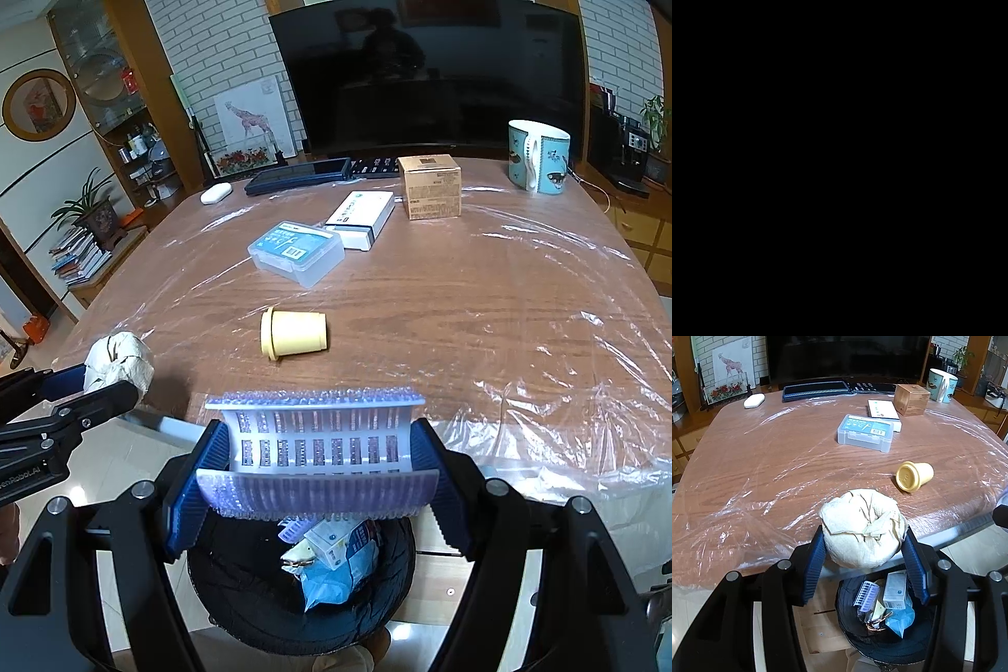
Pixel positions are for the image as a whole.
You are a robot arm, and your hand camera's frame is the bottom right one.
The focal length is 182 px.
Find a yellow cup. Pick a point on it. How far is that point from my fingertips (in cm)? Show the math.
Where the fingertips would meet: at (863, 534), depth ≈ 13.1 cm
Yellow cup: at (913, 475), depth ≈ 19.9 cm
Ahead = object depth - fingertip depth = 19.9 - 13.1 = 6.8 cm
Right of the fingertips ≈ 5.7 cm
Down from the fingertips ≈ -4.7 cm
Straight-line distance = √(ahead² + right² + down²) = √(6.8² + 5.7² + (-4.7)²) = 10.0 cm
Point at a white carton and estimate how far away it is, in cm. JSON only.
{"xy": [882, 411], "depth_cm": 31.6}
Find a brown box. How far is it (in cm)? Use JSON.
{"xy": [911, 399], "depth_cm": 31.8}
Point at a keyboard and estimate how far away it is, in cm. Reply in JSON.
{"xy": [814, 389], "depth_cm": 37.0}
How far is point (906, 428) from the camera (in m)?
0.318
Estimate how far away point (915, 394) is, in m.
0.313
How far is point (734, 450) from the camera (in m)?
0.243
